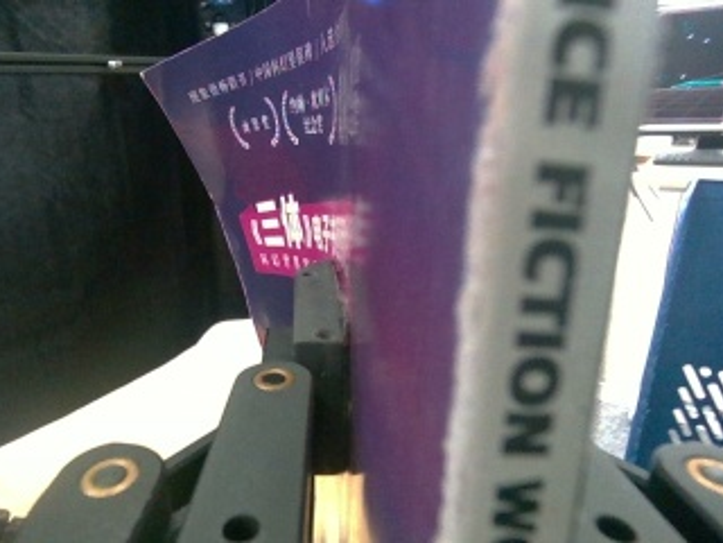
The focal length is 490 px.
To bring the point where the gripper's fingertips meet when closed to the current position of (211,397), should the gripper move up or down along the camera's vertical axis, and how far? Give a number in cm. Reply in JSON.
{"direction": "down", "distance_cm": 14.8}

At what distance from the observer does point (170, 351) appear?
4.968ft

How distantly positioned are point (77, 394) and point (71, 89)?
2.601 ft

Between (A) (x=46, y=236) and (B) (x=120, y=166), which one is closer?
(A) (x=46, y=236)

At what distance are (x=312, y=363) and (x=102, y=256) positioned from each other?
1.35 m

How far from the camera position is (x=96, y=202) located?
1212 millimetres

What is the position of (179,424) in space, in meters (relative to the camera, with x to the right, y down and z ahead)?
(-0.206, 0.173, 0.537)

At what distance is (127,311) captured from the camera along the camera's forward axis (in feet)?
4.41

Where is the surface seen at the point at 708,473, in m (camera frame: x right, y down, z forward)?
(0.041, 0.024, 0.062)

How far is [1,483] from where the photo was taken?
1.477ft

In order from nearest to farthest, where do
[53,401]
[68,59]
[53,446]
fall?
[53,446]
[68,59]
[53,401]

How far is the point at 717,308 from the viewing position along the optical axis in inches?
13.94

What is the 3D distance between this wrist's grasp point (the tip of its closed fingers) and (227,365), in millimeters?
591

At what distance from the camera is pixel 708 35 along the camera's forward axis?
62.64 inches

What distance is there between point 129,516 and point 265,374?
29 millimetres

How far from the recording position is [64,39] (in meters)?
1.08

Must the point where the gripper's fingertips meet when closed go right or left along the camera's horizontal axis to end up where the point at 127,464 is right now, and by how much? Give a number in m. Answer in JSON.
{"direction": "left", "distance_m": 0.026}

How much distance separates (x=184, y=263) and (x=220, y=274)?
0.533ft

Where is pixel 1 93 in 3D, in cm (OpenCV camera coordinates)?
(-78.9, -38.9, 99.9)

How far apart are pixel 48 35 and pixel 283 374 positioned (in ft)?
4.35

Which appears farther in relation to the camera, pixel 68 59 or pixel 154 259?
pixel 154 259

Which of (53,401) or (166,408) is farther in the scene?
(53,401)

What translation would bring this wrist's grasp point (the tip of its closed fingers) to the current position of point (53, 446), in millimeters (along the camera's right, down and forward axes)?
(-333, 184, 389)

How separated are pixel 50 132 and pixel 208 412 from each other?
3.010 feet

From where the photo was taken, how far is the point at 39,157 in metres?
1.08

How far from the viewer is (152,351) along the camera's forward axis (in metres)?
1.45

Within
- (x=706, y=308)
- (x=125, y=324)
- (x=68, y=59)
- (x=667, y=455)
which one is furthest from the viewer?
(x=125, y=324)
